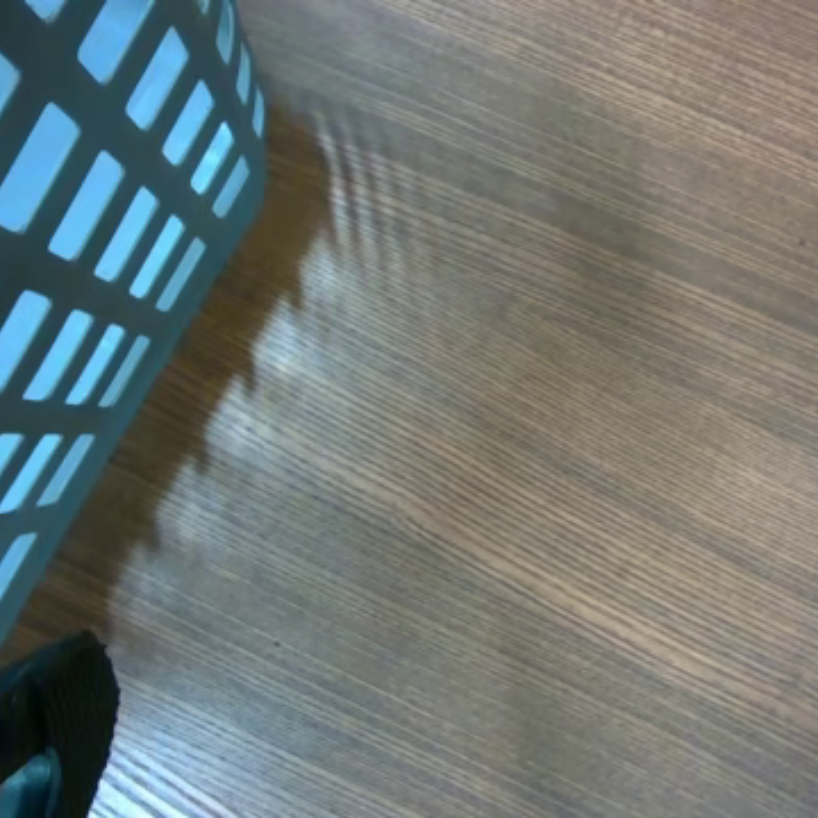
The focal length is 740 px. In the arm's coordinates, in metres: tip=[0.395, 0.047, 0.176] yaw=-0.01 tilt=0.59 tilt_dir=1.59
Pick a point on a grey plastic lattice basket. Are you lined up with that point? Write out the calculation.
Grey plastic lattice basket: at (10, 157)
Spot straight below the gripper: (487, 563)
Error right in the picture ≈ -0.091 m
Error up in the picture ≈ 0.086 m
Picture right, in the arm's axes = (cos(yaw), sin(yaw)) = (cos(-0.01), sin(-0.01)) = (1.000, -0.010)
Picture up, in the arm's axes = (-sin(yaw), cos(yaw)) = (0.010, 1.000)
Move = error right × picture right + error up × picture up = -0.091 × (1.000, -0.010) + 0.086 × (0.010, 1.000) = (-0.090, 0.087) m
Target = tip + move = (0.395, 0.047) + (-0.090, 0.087) = (0.305, 0.134) m
Distance to move = √((-0.090)² + 0.087²) = 0.125 m
Lined up (within 0.02 m)? 0.125 ≥ 0.02, so no
